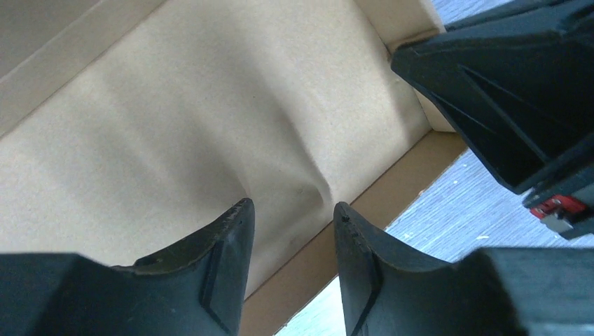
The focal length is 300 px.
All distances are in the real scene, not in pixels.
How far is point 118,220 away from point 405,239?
0.16 metres

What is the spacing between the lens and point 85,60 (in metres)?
0.12

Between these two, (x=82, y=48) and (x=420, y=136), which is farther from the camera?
(x=420, y=136)

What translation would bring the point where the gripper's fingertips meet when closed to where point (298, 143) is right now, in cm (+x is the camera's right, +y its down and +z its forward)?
(0.3, -3.1, 0.1)

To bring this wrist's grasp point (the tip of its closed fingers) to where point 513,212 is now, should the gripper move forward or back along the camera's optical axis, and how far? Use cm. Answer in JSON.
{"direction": "forward", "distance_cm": 5.6}

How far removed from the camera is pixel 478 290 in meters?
0.04

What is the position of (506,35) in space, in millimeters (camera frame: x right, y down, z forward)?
(66, -43, 95)

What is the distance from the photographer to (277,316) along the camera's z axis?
0.15 m

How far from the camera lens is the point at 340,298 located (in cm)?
18.2

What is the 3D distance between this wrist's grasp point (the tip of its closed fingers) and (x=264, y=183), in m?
0.02

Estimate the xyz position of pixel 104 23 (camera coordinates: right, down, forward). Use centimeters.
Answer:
(-7.5, -5.7, 11.7)

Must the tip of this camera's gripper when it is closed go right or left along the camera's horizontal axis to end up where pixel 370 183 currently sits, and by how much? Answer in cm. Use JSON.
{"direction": "right", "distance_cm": 4.3}

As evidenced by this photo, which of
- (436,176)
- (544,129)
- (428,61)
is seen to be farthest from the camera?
(436,176)

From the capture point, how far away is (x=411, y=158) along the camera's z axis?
0.17 m

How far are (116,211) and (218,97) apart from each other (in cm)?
6.9

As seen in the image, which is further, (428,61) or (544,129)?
(428,61)

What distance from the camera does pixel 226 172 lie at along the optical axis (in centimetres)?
14.4

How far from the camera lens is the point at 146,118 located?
0.13 m

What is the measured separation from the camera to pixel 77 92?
12.0 centimetres

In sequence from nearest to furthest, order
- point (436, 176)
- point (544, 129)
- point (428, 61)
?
point (544, 129) → point (428, 61) → point (436, 176)

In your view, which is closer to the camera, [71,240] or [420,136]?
[71,240]

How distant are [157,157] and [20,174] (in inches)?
2.07

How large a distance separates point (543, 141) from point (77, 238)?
0.617 ft

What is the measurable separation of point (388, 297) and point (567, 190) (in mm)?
74

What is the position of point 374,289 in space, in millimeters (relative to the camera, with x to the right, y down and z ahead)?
(18, 28, 71)

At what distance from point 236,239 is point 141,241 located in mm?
62

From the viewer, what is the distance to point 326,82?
0.481ft
